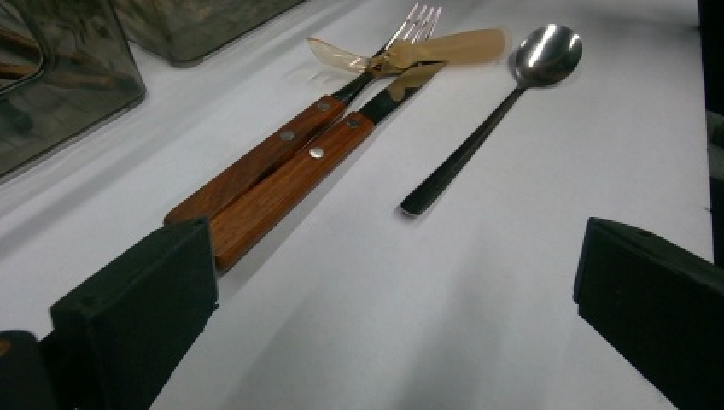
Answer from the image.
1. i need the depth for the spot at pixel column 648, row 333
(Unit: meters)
~0.065m
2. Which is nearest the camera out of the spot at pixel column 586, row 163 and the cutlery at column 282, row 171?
the cutlery at column 282, row 171
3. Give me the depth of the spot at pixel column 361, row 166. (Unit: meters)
~0.171m
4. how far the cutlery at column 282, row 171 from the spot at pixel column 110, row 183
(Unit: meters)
~0.071m
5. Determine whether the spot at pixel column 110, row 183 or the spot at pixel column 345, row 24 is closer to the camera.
the spot at pixel column 110, row 183
